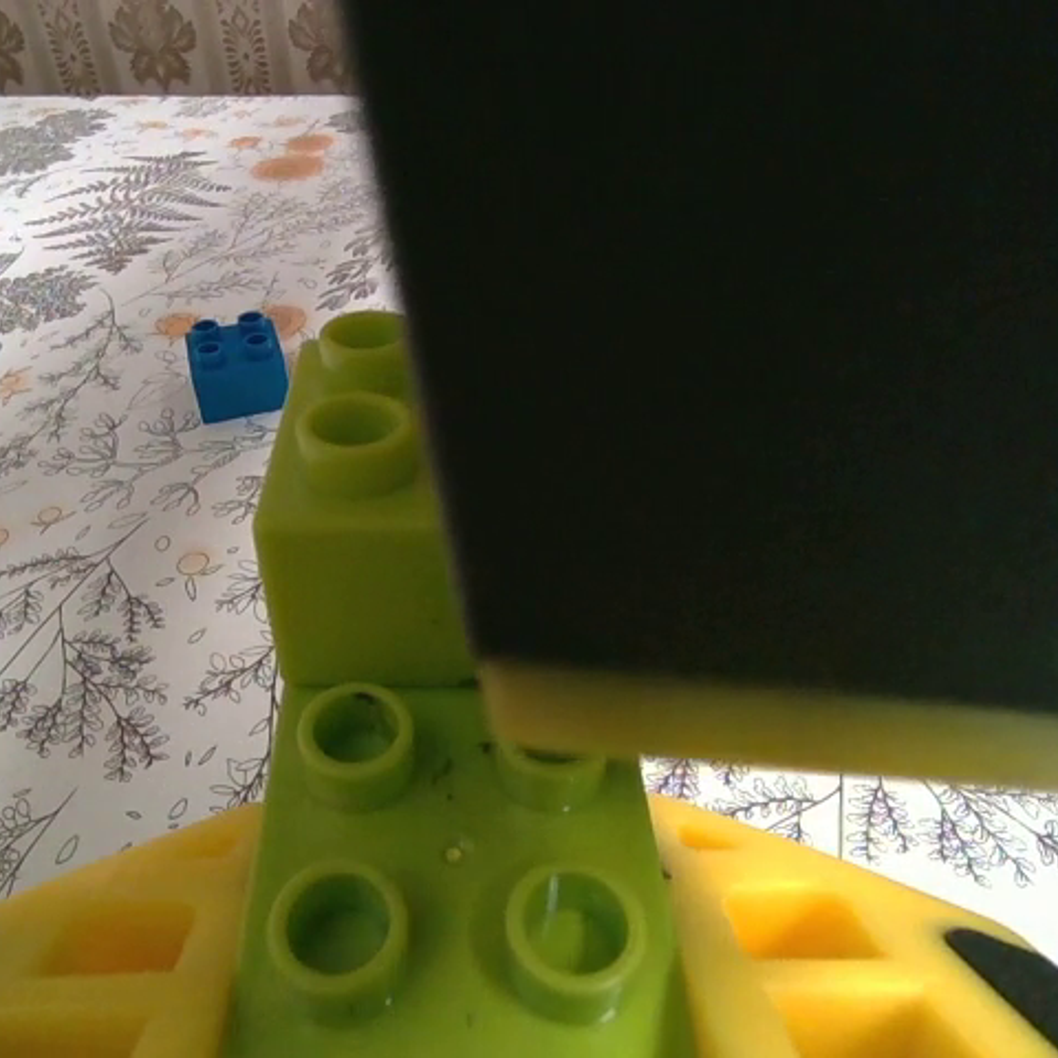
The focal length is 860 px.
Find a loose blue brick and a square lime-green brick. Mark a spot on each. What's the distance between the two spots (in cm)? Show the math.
Loose blue brick: pixel (234, 366), depth ≈ 28.7 cm
Square lime-green brick: pixel (353, 519), depth ≈ 6.6 cm
Offset across the image ≈ 8.1 cm
Depth offset = 28.7 − 6.6 = 22.1 cm
Straight-line distance = √(offset across the image² + depth offset²) = √(8.1² + 22.1²) = 23.5 cm
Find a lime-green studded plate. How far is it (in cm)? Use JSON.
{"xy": [452, 880], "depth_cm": 6.2}
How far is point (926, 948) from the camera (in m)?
0.060
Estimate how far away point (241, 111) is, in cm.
56.1
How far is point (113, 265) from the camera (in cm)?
39.3
